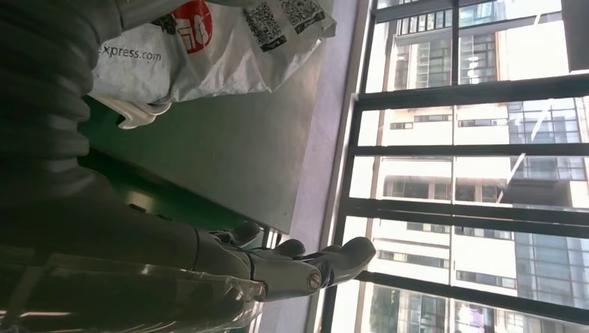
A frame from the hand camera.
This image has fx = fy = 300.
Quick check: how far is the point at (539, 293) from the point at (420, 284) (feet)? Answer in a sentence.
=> I'd say 1.5 feet.
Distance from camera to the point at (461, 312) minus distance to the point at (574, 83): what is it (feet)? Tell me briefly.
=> Looks like 0.7 feet.
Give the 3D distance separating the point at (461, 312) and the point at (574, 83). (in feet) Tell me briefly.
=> ~3.4 feet
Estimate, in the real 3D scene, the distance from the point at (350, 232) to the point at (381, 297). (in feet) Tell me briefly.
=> approx 1.2 feet
